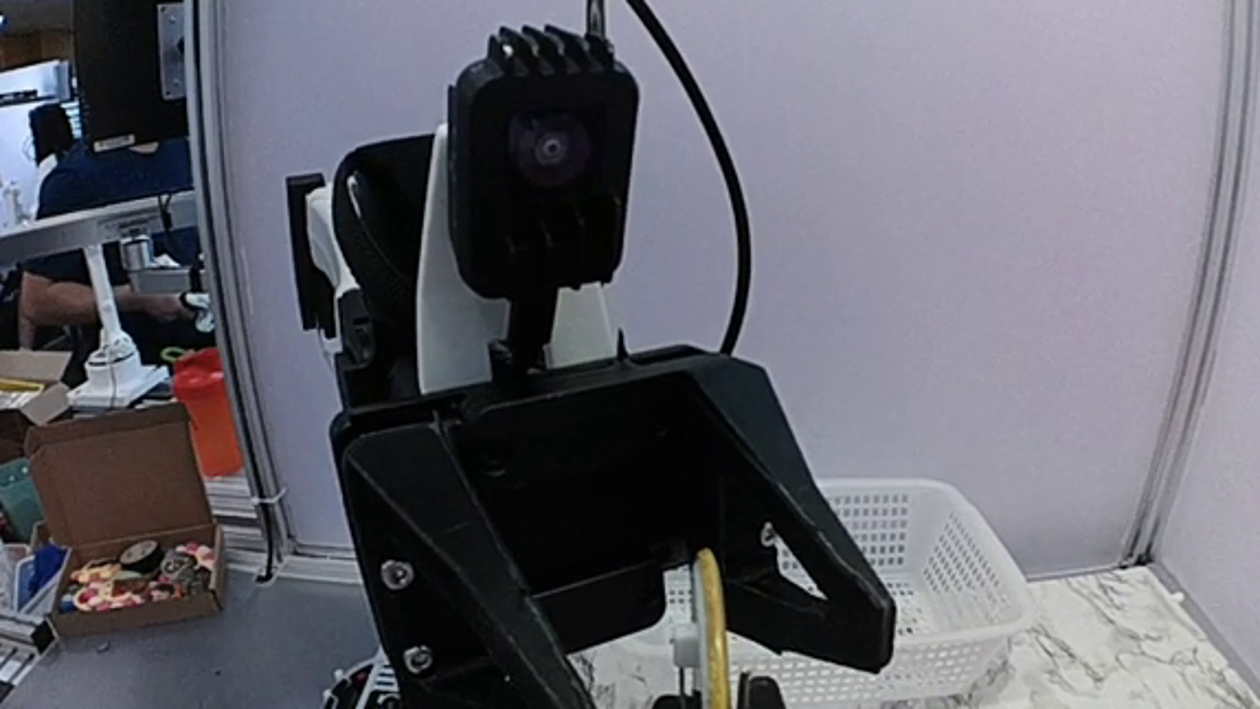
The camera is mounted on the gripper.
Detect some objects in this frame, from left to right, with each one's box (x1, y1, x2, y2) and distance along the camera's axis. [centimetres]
brown cardboard box: [26, 404, 226, 637]; 65.4 cm
orange bucket: [171, 347, 244, 476]; 84.8 cm

